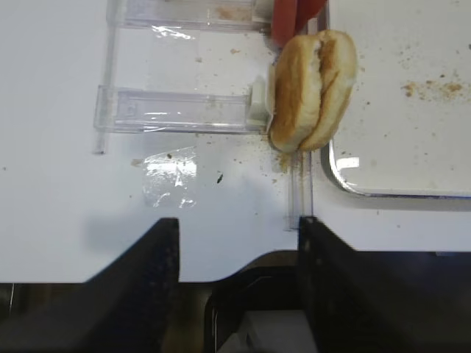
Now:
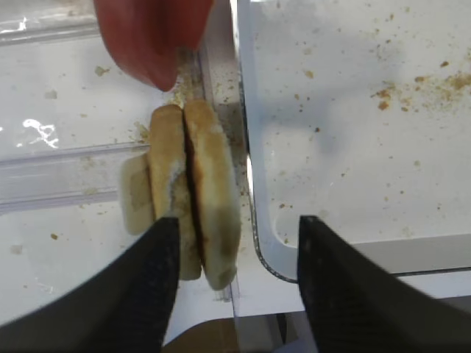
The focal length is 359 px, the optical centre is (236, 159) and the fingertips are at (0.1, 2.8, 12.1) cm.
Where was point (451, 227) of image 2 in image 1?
[463, 185]
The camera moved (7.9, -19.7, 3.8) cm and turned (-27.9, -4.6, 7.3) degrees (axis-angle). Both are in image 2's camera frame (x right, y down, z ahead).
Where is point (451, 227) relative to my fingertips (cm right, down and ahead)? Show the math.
Match in image 1: (463, 185)
Lens distortion: small
With the camera's turn undone = (463, 185) rotated by (27.9, 4.6, -7.3) degrees = (525, -41)
Disparity in y = -41 - 227 = -268 px
Pixels from centre = -41 - 159 = -200 px
Depth = (focal length · move down - pixels from centre · move ahead) / disparity = (359 · (-19.7) - (-200) · 3.8) / (-268) = (-7072.3 - (-760)) / (-268) = -6312.3 / (-268) = 23.6 cm
Right of the camera ≈ 14.0 cm
Down from the camera ≈ 4.4 cm
Offset = (right, down, depth) - fingertips = (14.0, 4.4, 23.6) - (0.1, 2.8, 12.1) = (13.9, 1.6, 11.5) cm
Between the fingers? no
